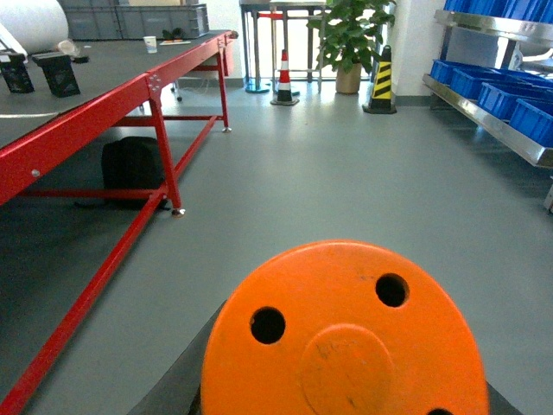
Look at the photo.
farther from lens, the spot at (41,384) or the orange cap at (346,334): The spot at (41,384).
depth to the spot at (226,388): 0.072m.
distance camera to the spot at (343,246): 0.079m.
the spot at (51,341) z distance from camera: 1.144m.
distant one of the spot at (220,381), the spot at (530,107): The spot at (530,107).
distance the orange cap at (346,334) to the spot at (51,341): 1.380m.
